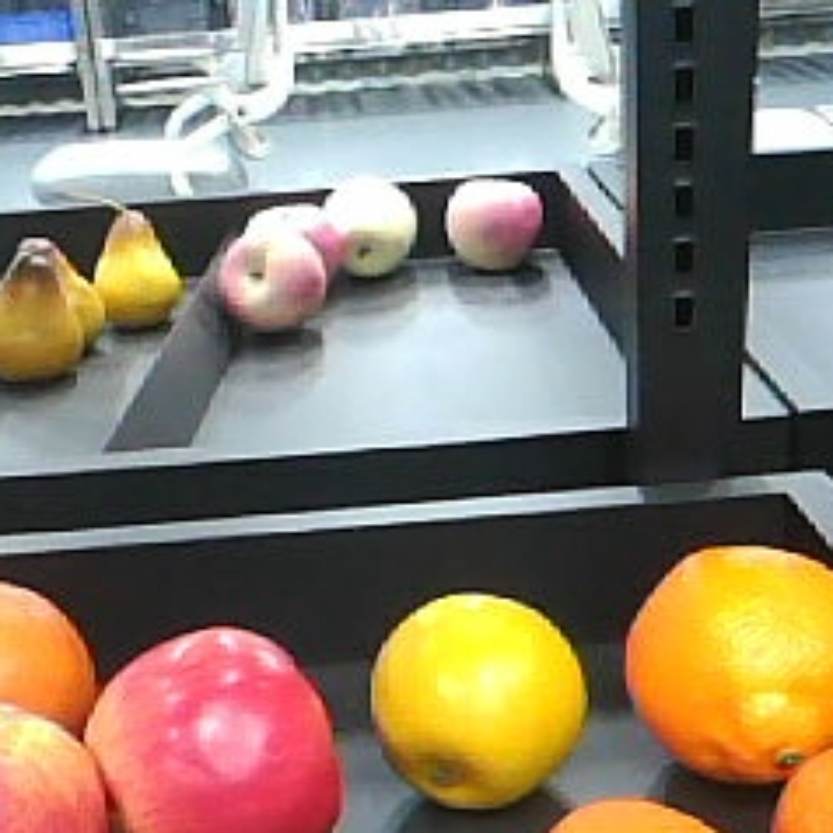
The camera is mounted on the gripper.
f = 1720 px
Operator: the lemon broader than 6 cm
Yes or no?
Robot: yes
